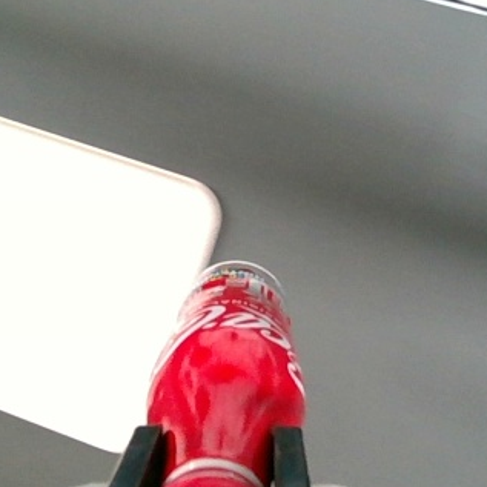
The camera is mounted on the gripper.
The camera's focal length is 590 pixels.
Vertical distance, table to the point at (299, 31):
0.0 centimetres.
